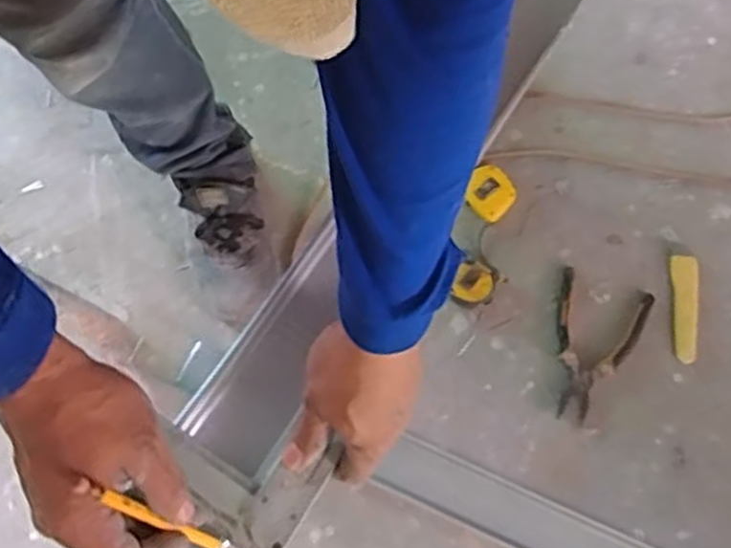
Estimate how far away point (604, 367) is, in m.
0.981
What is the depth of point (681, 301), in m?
1.000
